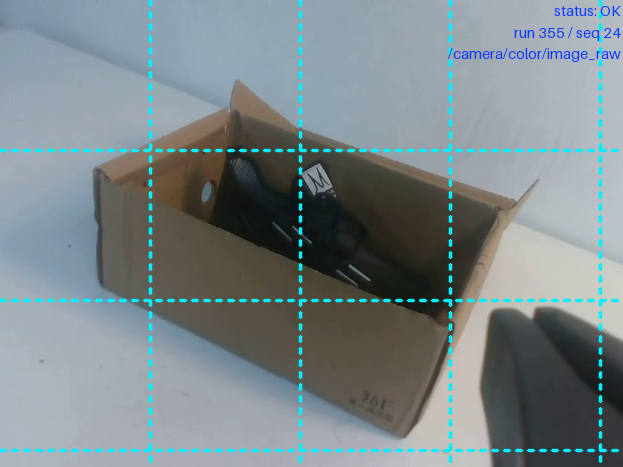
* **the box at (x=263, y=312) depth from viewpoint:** 484 mm
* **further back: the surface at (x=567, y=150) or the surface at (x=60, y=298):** the surface at (x=567, y=150)
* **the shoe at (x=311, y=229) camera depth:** 590 mm
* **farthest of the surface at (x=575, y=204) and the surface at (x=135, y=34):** the surface at (x=135, y=34)
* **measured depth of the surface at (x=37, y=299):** 545 mm
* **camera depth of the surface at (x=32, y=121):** 819 mm
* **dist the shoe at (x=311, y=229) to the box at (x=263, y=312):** 133 mm
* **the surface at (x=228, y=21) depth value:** 897 mm
